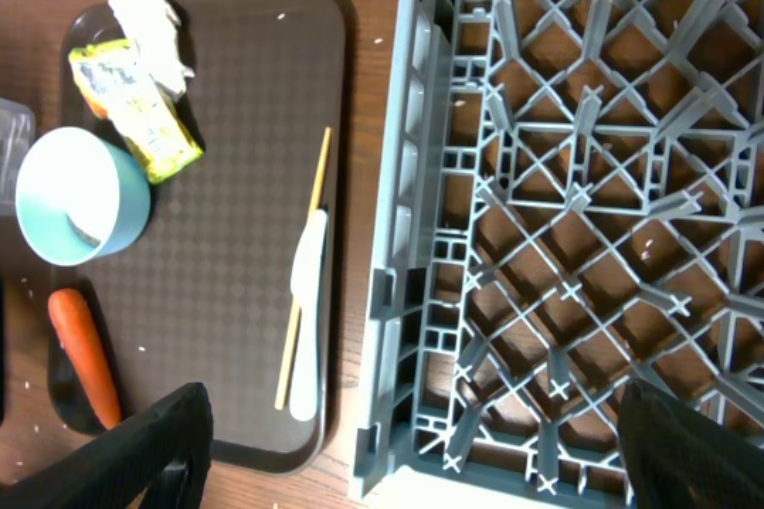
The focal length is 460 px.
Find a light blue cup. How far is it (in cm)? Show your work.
Location: (84, 197)
Endpoints: (17, 213), (142, 172)
Span in pixels = √((142 - 17)² + (213 - 172)²) = 132 px
Real span ≈ 12.0 cm
Distance = focal length × real span / span in pixels = 460 × 12.0 / 132 = 41.8 cm
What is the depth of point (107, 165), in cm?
39.2
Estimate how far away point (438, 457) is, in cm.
34.5
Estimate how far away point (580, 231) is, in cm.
32.6
